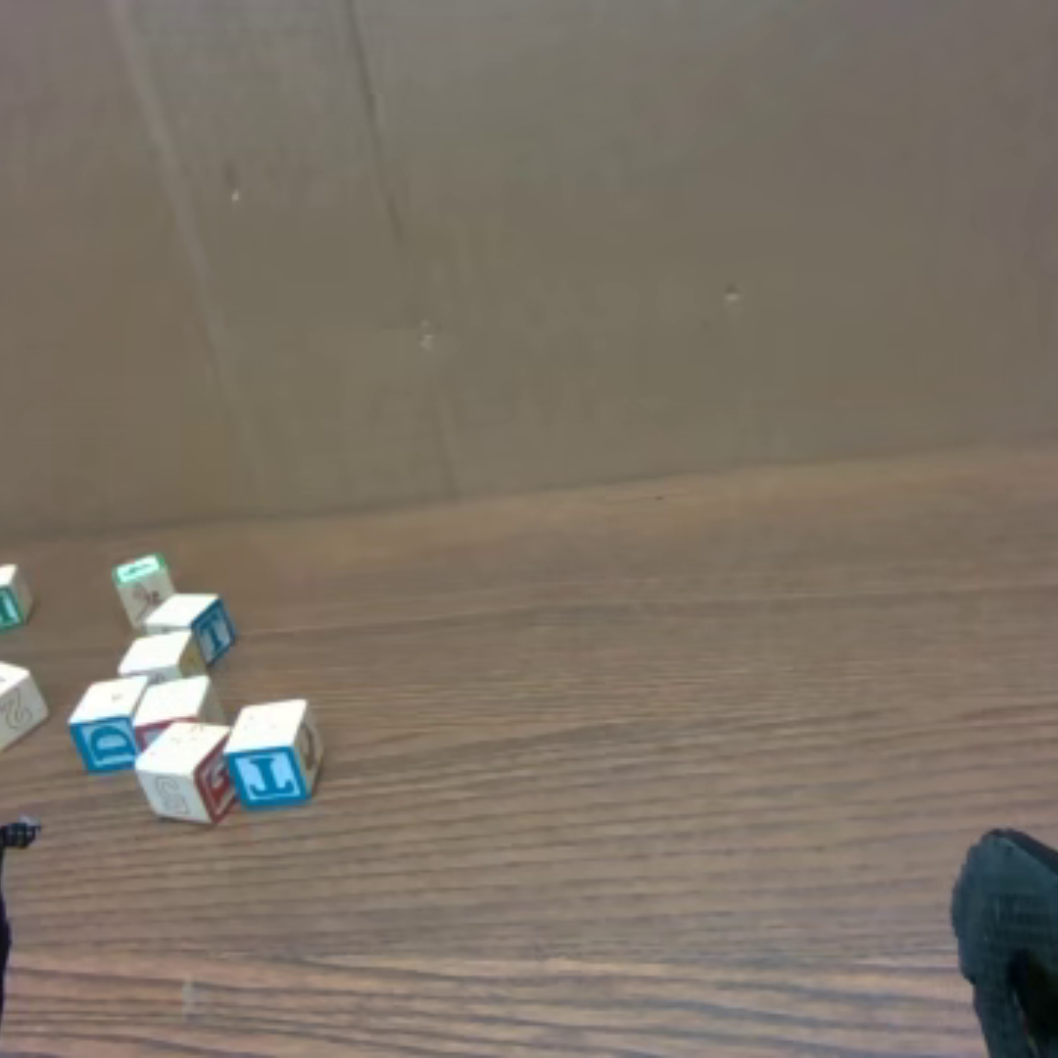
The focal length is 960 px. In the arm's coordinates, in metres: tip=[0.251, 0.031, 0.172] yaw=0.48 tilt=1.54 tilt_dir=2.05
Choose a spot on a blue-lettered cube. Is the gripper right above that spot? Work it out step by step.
Blue-lettered cube: at (271, 750)
Where the gripper would land: below the image
Gap right in the image ≈ -0.123 m
Gap up in the image ≈ 0.235 m
Image right, in the arm's axes = (cos(yaw), sin(yaw)) = (cos(0.48), sin(0.48)) = (0.887, 0.462)
Image up, in the arm's axes = (-sin(yaw), cos(yaw)) = (-0.462, 0.887)
Move = gap right * image right + gap up * image up = -0.123 * (0.887, 0.462) + 0.235 * (-0.462, 0.887) = (-0.218, 0.152) m
Goal = tip + move = (0.251, 0.031) + (-0.218, 0.152) = (0.033, 0.183) m
Length of the move = sqrt((-0.218)^2 + 0.152^2) = 0.266 m
Lined up (within 0.02 m)? 0.266 >= 0.02, so no
